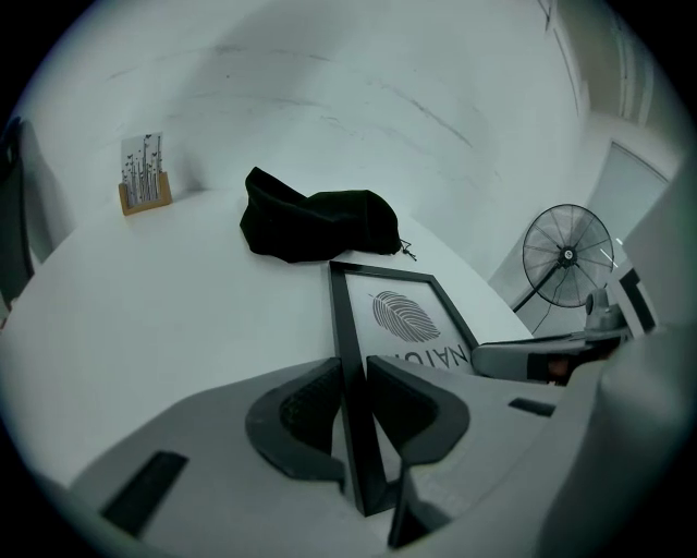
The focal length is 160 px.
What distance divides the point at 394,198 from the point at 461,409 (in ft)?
1.710

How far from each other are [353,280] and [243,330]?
0.114 meters

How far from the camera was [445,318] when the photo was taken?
16.9 centimetres

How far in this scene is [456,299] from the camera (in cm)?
22.6

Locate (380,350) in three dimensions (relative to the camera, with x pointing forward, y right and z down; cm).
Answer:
(13.3, 2.8, 6.3)

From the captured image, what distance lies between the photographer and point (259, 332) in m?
0.116

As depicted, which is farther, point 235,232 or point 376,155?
point 376,155

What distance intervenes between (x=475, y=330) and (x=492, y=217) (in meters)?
0.855

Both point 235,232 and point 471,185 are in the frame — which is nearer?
point 235,232

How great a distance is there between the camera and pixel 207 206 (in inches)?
9.09

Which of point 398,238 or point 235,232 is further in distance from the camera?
point 398,238

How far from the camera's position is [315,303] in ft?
0.500

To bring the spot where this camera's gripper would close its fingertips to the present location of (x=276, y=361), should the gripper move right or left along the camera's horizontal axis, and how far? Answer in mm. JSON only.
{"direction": "left", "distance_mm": 60}

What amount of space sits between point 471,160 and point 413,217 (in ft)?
1.000

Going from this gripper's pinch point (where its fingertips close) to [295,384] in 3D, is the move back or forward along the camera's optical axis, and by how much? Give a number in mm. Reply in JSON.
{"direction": "back", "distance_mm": 43}

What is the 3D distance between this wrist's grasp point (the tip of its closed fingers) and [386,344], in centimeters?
3.8

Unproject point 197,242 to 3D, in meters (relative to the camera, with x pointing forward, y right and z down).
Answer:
(0.164, -0.192, -0.044)

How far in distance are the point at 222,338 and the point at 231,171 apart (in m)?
0.371

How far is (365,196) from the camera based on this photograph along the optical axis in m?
0.210

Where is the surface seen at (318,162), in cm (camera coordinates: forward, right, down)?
(33.7, -7.0, -26.8)

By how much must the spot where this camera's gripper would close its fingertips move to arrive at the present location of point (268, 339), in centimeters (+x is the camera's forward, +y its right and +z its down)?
(0.5, -6.9, -0.5)

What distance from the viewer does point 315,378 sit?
0.245ft

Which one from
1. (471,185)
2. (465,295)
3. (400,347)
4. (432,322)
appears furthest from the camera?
(471,185)

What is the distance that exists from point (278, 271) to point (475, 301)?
1.002ft

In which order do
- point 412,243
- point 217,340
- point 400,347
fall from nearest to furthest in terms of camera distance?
point 217,340
point 400,347
point 412,243

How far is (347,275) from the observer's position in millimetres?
179

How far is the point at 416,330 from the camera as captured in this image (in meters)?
0.151
